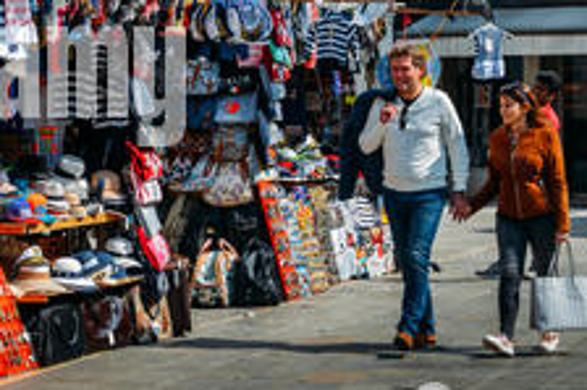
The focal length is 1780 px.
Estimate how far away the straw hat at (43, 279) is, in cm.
1067.2
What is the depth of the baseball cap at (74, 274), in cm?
1093.8
